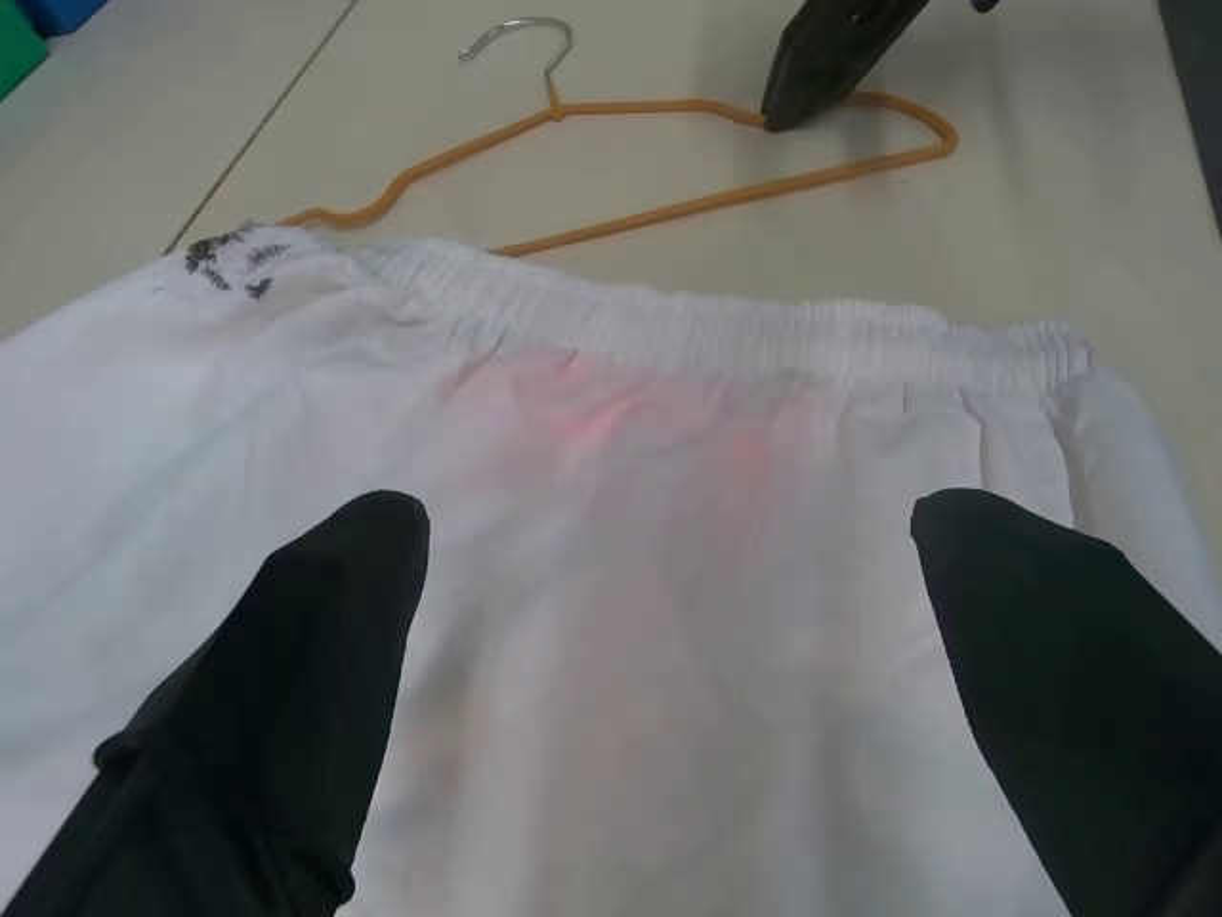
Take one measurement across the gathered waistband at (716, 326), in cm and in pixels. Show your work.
True size ≈ 19.6 cm
Opposite edges: (388, 283), (1077, 374)
Size in the image = √((1077 - 388)² + (374 - 283)²) = 695 px
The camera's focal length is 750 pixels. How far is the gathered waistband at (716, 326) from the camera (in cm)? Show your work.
Distance = focal length × true size / size in the image = 750 × 19.6 / 695 = 21.2 cm
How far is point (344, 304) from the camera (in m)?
0.229
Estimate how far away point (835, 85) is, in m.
0.261
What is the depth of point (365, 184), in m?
0.318
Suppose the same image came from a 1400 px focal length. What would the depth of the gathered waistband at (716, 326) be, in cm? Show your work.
Distance = focal length × true size / size in the image = 1400 × 19.6 / 695 = 39.5 cm
